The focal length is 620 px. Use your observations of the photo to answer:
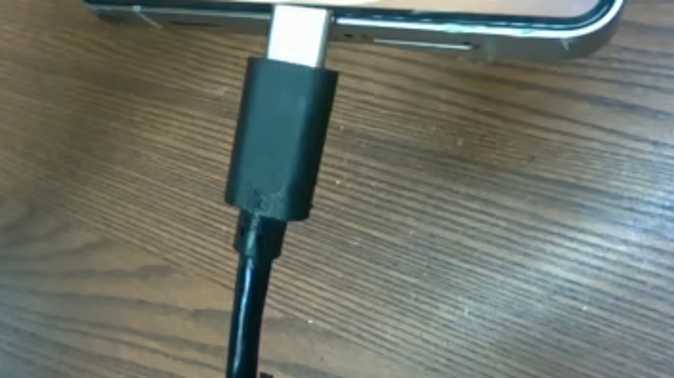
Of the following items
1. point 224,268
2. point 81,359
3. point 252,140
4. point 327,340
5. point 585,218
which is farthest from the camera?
point 81,359

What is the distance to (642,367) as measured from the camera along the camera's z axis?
0.236 metres

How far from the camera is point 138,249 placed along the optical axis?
32.5cm

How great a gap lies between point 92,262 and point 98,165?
56 mm

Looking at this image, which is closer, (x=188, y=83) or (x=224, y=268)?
(x=224, y=268)

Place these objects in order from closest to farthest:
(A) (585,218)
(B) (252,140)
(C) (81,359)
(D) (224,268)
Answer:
(B) (252,140) → (A) (585,218) → (D) (224,268) → (C) (81,359)

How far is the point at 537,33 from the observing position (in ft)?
0.249

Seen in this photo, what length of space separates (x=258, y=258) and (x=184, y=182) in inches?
9.71

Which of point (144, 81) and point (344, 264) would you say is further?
point (144, 81)

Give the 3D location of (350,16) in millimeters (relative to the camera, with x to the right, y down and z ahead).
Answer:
(1, -22, 81)

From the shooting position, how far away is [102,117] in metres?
0.350

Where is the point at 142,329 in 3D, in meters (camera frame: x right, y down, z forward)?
(-0.103, 0.075, 0.317)

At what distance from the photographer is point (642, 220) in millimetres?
244

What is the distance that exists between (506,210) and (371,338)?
7.8 cm

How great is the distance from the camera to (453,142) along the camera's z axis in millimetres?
273

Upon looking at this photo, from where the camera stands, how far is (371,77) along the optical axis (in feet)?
0.954

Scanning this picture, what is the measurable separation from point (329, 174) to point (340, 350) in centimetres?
8.0

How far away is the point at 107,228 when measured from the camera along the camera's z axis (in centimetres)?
33.6

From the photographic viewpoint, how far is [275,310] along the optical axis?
29.0cm

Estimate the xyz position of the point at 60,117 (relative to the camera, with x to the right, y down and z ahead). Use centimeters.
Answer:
(-17.0, -4.4, 36.3)

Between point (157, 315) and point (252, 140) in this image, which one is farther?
point (157, 315)

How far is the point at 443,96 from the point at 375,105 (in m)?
0.031

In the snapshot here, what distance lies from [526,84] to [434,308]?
9.8 cm
